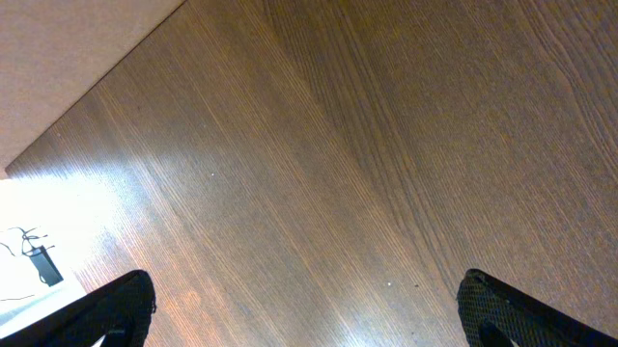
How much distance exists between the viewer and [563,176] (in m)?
0.26

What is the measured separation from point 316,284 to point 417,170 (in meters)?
0.15

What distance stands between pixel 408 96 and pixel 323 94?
0.249 ft

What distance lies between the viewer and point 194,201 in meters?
0.34

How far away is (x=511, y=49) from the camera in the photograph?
0.25 meters

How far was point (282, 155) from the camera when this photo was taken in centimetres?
30.9

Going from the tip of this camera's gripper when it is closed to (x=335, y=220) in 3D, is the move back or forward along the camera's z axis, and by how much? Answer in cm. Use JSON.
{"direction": "forward", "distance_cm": 21.3}

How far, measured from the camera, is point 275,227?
12.71 inches

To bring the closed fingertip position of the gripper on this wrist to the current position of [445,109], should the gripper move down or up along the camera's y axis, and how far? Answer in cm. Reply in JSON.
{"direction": "up", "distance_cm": 9.0}

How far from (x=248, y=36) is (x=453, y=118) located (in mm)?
202

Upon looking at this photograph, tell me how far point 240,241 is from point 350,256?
0.12m

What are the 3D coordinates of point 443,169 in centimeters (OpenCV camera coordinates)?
(11.9, -0.5, 27.8)

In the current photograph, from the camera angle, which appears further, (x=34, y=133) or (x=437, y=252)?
(x=34, y=133)

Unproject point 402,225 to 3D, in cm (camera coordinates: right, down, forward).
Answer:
(8.6, 4.8, 29.4)

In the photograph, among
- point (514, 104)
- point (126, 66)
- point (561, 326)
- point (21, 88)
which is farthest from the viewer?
point (126, 66)

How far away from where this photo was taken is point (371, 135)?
0.29 m

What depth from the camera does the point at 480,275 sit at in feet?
0.28

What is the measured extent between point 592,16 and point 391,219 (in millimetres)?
222

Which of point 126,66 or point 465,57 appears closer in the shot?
point 465,57

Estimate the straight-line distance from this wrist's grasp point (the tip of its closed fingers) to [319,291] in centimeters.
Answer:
24.5

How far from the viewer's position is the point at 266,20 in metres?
0.29

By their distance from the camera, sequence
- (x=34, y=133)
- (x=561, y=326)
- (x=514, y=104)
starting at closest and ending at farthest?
1. (x=561, y=326)
2. (x=514, y=104)
3. (x=34, y=133)

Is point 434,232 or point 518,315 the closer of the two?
point 518,315

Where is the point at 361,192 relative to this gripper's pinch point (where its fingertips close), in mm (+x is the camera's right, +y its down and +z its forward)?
(50, -17, 202)

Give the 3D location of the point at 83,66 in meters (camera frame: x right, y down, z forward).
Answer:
(-0.220, -0.105, 0.301)

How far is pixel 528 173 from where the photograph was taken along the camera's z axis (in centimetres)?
26.4

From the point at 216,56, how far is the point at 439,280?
1.002ft
